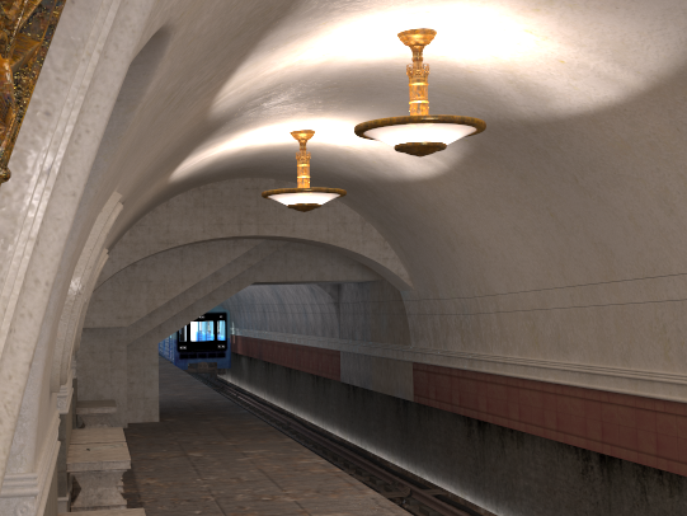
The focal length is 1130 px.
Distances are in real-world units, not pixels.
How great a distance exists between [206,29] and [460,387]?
12.6 metres

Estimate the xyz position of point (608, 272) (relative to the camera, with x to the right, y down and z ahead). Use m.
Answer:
(2.69, 0.15, 11.48)

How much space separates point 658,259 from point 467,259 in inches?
199

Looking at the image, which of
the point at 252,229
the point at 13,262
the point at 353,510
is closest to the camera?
the point at 13,262

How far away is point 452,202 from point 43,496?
925cm

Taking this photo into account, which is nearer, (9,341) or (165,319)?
(9,341)

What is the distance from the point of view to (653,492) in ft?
37.1

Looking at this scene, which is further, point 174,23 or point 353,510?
point 353,510

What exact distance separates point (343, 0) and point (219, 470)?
7.98m

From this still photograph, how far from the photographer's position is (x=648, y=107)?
877 cm

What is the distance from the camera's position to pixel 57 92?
1251 millimetres

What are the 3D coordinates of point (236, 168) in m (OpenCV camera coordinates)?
(-1.55, -1.31, 16.34)

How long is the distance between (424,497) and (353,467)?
170 inches

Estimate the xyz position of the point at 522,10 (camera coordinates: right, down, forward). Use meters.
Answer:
(1.26, -1.74, 7.89)

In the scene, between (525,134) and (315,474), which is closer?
(525,134)

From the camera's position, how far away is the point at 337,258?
20703 millimetres

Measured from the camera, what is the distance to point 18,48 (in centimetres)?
104

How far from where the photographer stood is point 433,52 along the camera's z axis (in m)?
9.27

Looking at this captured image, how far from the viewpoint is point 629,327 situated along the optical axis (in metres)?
11.4

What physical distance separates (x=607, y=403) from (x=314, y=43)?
5.76m

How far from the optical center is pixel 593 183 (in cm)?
1067

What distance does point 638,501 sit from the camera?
11.6 m

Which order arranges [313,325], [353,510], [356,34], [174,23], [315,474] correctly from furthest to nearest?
1. [313,325]
2. [315,474]
3. [353,510]
4. [356,34]
5. [174,23]
